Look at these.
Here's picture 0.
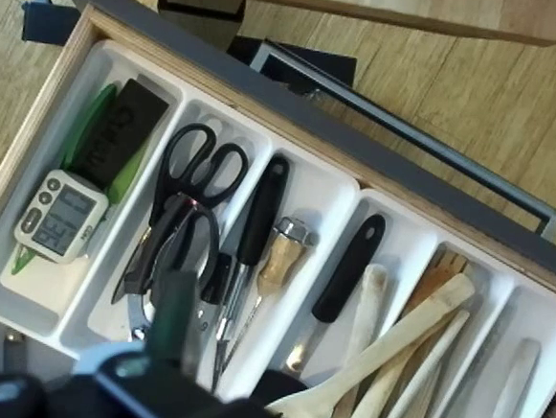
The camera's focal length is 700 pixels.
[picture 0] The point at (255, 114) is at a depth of 25.5 inches.
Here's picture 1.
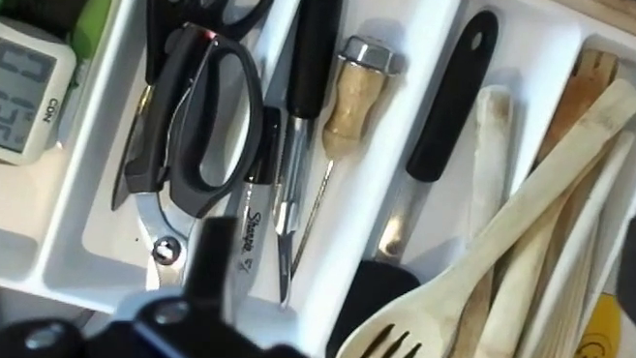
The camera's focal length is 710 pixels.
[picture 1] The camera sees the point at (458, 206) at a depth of 20.7 inches.
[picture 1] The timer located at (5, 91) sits 16.2 inches from the camera.
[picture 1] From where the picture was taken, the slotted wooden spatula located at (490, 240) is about 18.7 inches away.
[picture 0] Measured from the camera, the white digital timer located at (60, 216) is 26.0 inches away.
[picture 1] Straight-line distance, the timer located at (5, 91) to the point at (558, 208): 14.2 inches.
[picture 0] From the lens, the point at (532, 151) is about 60.2 inches away.
